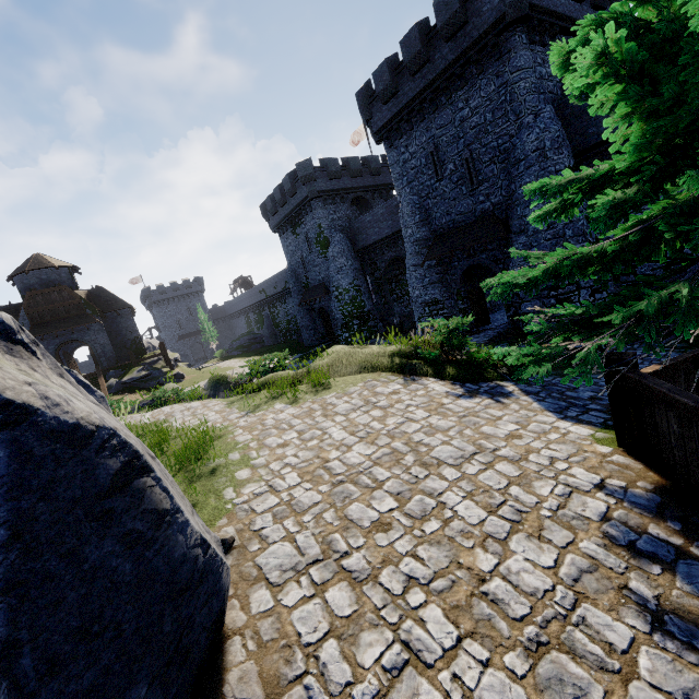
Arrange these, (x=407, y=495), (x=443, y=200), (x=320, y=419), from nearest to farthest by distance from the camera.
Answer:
(x=407, y=495) → (x=320, y=419) → (x=443, y=200)

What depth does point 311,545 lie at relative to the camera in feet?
13.1

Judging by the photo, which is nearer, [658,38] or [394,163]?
[658,38]

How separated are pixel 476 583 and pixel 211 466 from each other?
4.47 meters

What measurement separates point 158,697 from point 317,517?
7.84ft

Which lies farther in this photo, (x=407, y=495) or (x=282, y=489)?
(x=282, y=489)

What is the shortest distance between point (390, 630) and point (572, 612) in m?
1.57

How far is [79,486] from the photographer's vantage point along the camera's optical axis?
1.78 meters

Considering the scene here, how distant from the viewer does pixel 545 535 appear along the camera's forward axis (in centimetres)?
371

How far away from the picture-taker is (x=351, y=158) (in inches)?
1318

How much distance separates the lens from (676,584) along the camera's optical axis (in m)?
3.07

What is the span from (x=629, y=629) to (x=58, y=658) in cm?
386

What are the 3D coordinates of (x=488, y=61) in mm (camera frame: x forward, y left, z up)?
(17000, -6773, 13998)

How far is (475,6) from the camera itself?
53.3 feet

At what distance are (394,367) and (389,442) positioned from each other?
11.8 ft

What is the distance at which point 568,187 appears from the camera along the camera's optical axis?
436 centimetres

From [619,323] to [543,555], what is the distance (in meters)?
2.73

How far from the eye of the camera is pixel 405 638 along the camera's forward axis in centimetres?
297

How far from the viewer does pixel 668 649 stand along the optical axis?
2.64m

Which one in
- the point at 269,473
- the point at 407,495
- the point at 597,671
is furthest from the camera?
the point at 269,473

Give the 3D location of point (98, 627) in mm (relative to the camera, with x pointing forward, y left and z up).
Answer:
(1755, 1259, -1396)

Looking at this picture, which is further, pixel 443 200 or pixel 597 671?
pixel 443 200

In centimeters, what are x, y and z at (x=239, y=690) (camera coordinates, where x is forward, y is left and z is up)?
(269, 84, -262)
